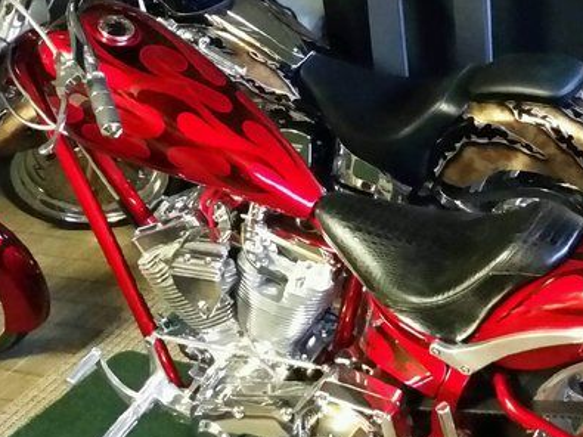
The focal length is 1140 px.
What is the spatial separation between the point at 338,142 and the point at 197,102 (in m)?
0.51

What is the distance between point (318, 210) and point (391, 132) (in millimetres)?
505

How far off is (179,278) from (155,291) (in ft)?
0.23

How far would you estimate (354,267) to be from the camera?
163 centimetres

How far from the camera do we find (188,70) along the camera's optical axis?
6.16 feet

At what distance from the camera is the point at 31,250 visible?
3.10 m

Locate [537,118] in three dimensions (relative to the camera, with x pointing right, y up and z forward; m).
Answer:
(0.45, 0.18, 2.08)

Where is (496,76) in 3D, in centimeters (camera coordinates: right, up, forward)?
(38, 27, 212)

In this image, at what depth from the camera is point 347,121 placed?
221cm

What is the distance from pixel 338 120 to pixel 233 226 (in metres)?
0.43

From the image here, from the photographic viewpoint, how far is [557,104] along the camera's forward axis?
207cm

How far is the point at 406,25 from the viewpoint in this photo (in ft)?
9.76

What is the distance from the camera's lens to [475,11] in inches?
109

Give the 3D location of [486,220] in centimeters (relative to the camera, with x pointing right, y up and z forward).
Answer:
(27, 0, 159)

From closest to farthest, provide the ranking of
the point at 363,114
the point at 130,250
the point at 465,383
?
the point at 465,383, the point at 363,114, the point at 130,250

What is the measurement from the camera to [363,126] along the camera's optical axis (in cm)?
219

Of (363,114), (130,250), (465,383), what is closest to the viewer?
(465,383)

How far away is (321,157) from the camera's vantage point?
7.51 ft

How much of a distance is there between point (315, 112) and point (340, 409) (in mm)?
767

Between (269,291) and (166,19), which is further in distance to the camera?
(166,19)

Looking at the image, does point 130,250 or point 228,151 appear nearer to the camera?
point 228,151

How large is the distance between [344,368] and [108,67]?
612 millimetres
